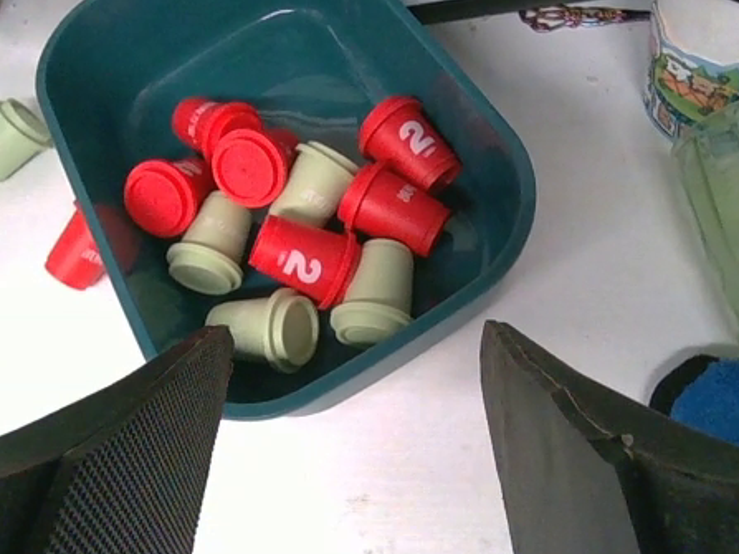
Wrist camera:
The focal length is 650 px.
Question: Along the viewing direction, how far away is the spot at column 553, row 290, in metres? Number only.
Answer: 0.287

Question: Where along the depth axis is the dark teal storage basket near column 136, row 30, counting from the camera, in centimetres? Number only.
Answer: 34.4

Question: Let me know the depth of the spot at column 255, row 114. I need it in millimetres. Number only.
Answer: 325

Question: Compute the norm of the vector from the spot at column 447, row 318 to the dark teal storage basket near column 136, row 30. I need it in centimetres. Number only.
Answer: 24.3

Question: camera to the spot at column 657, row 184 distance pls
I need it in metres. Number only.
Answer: 0.295

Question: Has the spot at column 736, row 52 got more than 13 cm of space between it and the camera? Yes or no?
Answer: yes

